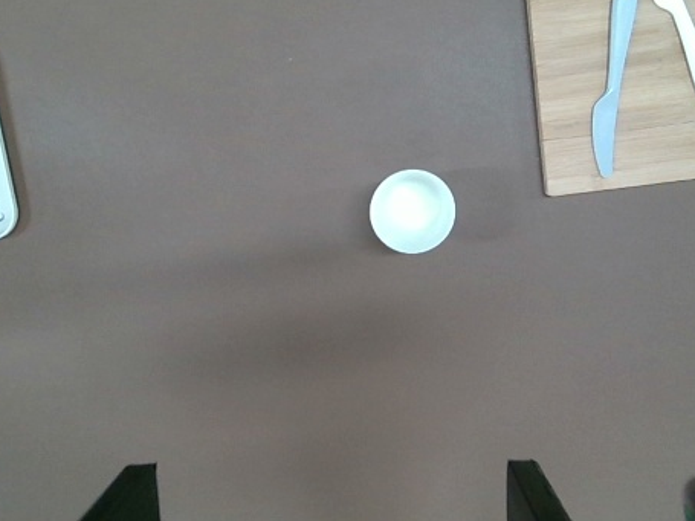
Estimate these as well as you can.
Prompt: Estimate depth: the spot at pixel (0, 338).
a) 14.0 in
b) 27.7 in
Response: b)

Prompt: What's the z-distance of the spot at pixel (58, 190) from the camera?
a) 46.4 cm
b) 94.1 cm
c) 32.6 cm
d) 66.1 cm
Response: d)

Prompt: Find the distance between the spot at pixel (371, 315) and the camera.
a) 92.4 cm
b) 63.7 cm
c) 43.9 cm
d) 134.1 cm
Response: b)

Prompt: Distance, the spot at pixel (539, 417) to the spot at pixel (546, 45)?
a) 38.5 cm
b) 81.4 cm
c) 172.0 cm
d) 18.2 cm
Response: a)

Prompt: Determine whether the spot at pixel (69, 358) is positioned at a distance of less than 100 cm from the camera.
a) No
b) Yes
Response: b)

